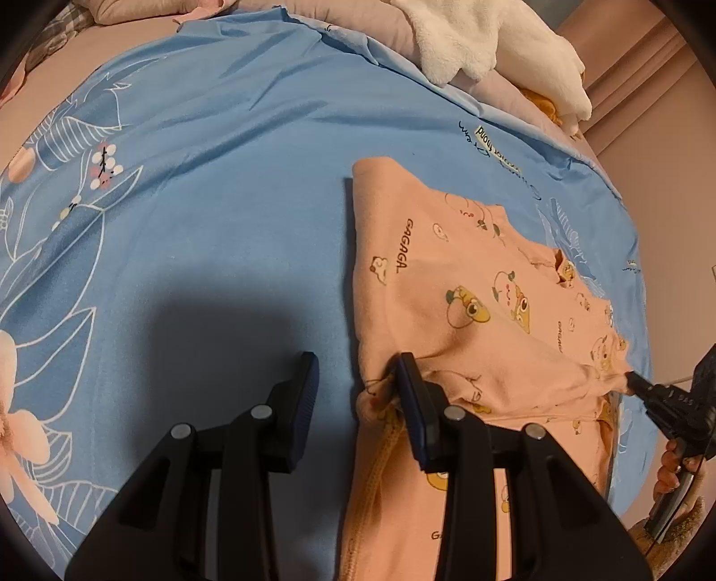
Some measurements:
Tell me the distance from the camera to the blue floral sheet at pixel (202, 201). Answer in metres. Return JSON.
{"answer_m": 0.118}

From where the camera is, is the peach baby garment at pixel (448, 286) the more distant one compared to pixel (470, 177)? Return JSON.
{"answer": false}

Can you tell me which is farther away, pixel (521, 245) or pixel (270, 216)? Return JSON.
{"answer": "pixel (521, 245)"}

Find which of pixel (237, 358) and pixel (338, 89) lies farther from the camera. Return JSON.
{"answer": "pixel (338, 89)"}

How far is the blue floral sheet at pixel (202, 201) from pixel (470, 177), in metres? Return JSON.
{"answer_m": 0.223}

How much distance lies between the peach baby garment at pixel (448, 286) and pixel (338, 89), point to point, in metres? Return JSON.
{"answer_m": 0.199}

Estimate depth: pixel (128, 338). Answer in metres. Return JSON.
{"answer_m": 0.084}

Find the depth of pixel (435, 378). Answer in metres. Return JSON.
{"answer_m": 0.115}

